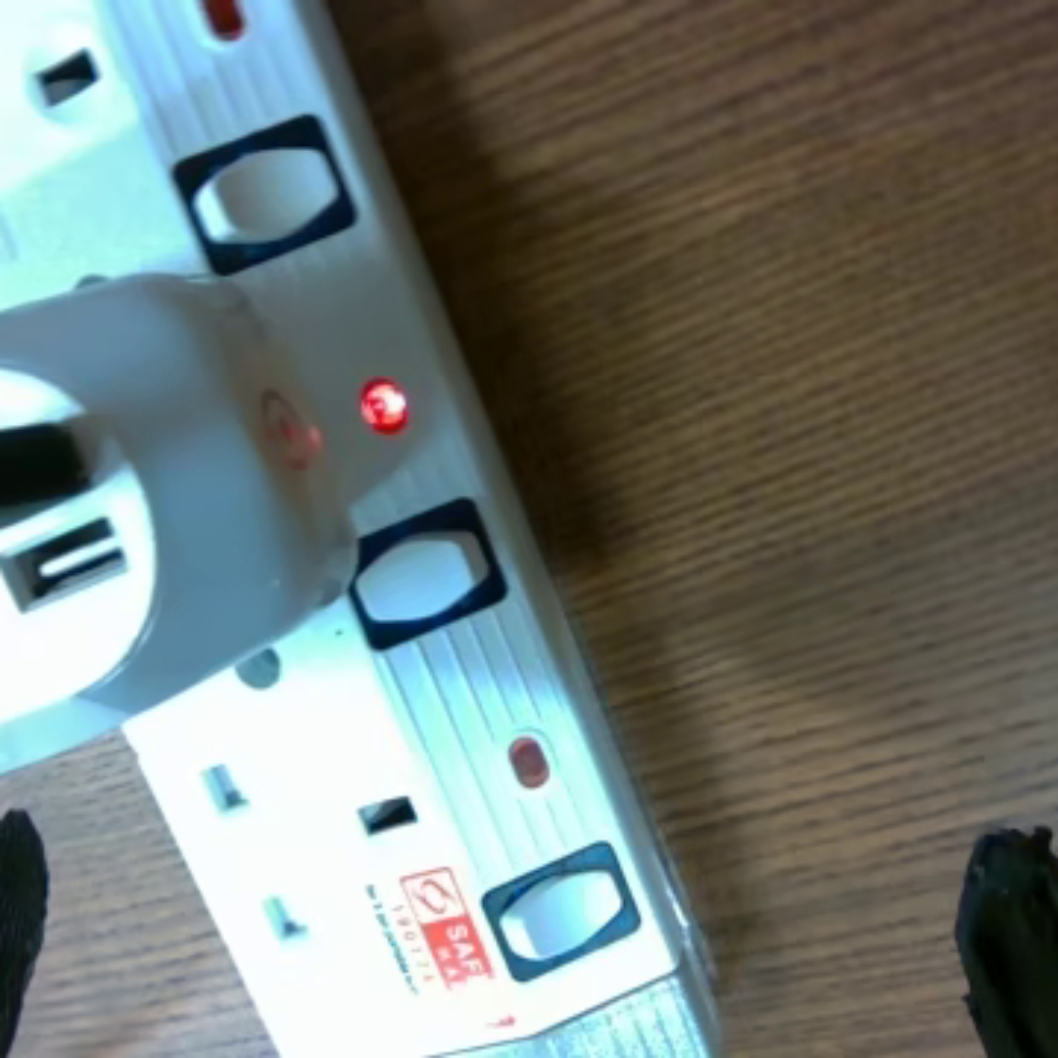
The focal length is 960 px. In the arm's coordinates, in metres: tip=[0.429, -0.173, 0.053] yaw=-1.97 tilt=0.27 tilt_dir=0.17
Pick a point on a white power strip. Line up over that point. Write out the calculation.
White power strip: at (456, 765)
Going straight down, the gripper lands at: (548, 717)
Offset right in the picture ≈ -0.013 m
Offset up in the picture ≈ -0.006 m
Picture right, in the arm's axes = (cos(yaw), sin(yaw)) = (cos(-1.97), sin(-1.97)) = (-0.389, -0.921)
Picture up, in the arm's axes = (-sin(yaw), cos(yaw)) = (0.921, -0.389)
Move = offset right * picture right + offset up * picture up = -0.013 * (-0.389, -0.921) + (-0.006) * (0.921, -0.389) = (0.000, 0.014) m
Goal = tip + move = (0.429, -0.173) + (0.000, 0.014) = (0.429, -0.159) m
Distance to move = sqrt(0.000^2 + 0.014^2) = 0.014 m
Lined up before moving (within 0.02 m)? 0.014 < 0.02, so yes
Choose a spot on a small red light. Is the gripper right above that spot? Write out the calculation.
Small red light: at (380, 407)
Going straight down, the gripper lands at: (548, 717)
Offset right in the picture ≈ -0.024 m
Offset up in the picture ≈ 0.043 m
Picture right, in the arm's axes = (cos(yaw), sin(yaw)) = (cos(-1.97), sin(-1.97)) = (-0.389, -0.921)
Picture up, in the arm's axes = (-sin(yaw), cos(yaw)) = (0.921, -0.389)
Move = offset right * picture right + offset up * picture up = -0.024 * (-0.389, -0.921) + 0.043 * (0.921, -0.389) = (0.049, 0.005) m
Goal = tip + move = (0.429, -0.173) + (0.049, 0.005) = (0.478, -0.168) m
Distance to move = sqrt(0.049^2 + 0.005^2) = 0.049 m
Lined up (within 0.02 m)? 0.049 >= 0.02, so no
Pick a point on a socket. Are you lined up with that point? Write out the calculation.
Socket: at (515, 983)
Going straight down, the gripper lands at: (548, 717)
Offset right in the picture ≈ -0.004 m
Offset up in the picture ≈ -0.040 m
Picture right, in the arm's axes = (cos(yaw), sin(yaw)) = (cos(-1.97), sin(-1.97)) = (-0.389, -0.921)
Picture up, in the arm's axes = (-sin(yaw), cos(yaw)) = (0.921, -0.389)
Move = offset right * picture right + offset up * picture up = -0.004 * (-0.389, -0.921) + (-0.040) * (0.921, -0.389) = (-0.035, 0.019) m
Goal = tip + move = (0.429, -0.173) + (-0.035, 0.019) = (0.394, -0.154) m
Distance to move = sqrt((-0.035)^2 + 0.019^2) = 0.040 m
Lined up (within 0.02 m)? 0.040 >= 0.02, so no
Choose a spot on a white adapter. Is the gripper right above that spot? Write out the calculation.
White adapter: at (45, 559)
Going straight down, the gripper lands at: (548, 717)
Offset right in the picture ≈ -0.049 m
Offset up in the picture ≈ 0.029 m
Picture right, in the arm's axes = (cos(yaw), sin(yaw)) = (cos(-1.97), sin(-1.97)) = (-0.389, -0.921)
Picture up, in the arm's axes = (-sin(yaw), cos(yaw)) = (0.921, -0.389)
Move = offset right * picture right + offset up * picture up = -0.049 * (-0.389, -0.921) + 0.029 * (0.921, -0.389) = (0.046, 0.034) m
Goal = tip + move = (0.429, -0.173) + (0.046, 0.034) = (0.475, -0.139) m
Distance to move = sqrt(0.046^2 + 0.034^2) = 0.057 m
Lined up (within 0.02 m)? 0.057 >= 0.02, so no
